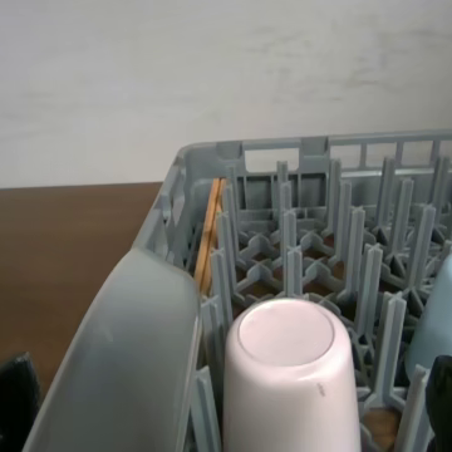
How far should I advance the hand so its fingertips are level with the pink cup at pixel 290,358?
2.6 in
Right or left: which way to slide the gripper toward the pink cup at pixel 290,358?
Right
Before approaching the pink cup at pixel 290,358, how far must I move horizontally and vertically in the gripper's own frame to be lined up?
1.0 in to the right / 2.2 in down
